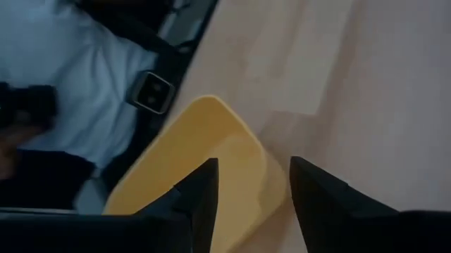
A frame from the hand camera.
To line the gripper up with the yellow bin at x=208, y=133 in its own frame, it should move 2.9cm left and 3.0cm down.
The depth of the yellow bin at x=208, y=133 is 22.8cm.
